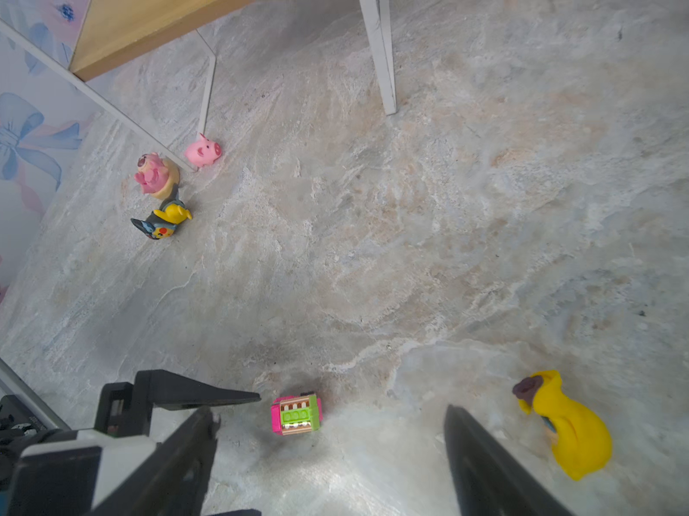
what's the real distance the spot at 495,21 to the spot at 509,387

approx. 13.6 inches

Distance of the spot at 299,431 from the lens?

approx. 9.3 inches

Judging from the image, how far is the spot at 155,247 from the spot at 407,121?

approx. 14.3 inches

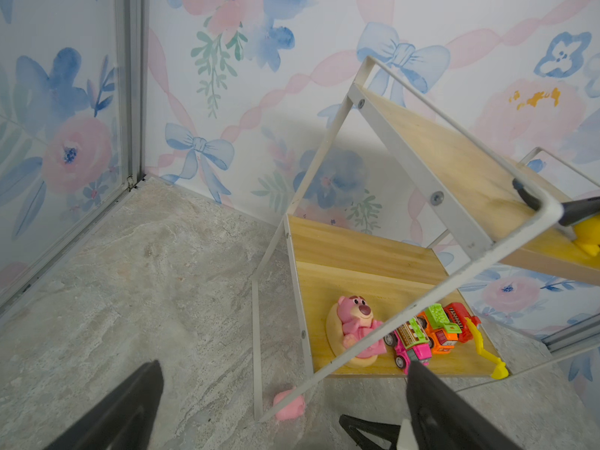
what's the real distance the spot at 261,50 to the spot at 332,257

approx. 13.0 inches

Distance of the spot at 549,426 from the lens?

approx. 21.4 inches

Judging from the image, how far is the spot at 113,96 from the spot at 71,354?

approx. 15.0 inches

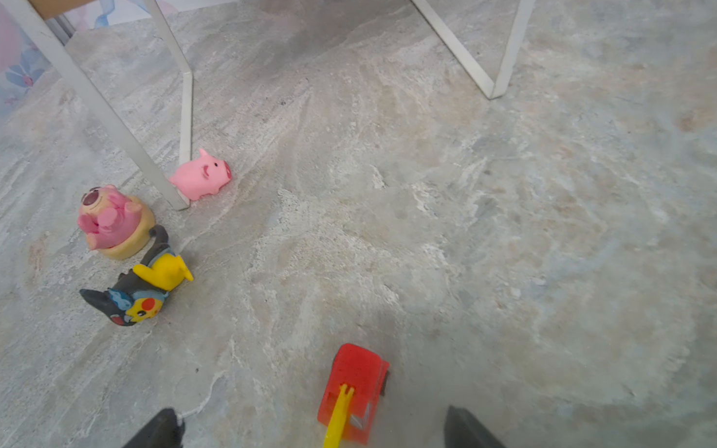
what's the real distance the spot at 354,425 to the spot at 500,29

approx. 14.1 inches

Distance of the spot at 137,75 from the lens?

approx. 15.8 inches

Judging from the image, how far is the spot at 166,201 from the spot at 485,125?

approx. 11.2 inches

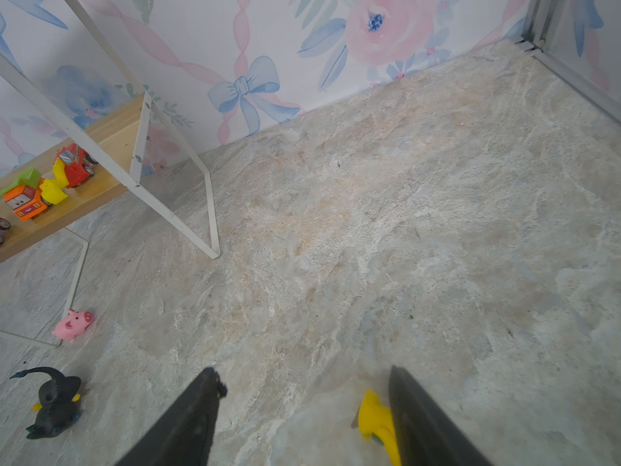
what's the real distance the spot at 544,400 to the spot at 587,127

approx. 11.4 inches

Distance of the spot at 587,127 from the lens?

approx. 12.2 inches

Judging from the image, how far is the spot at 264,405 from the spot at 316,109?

approx. 19.0 inches

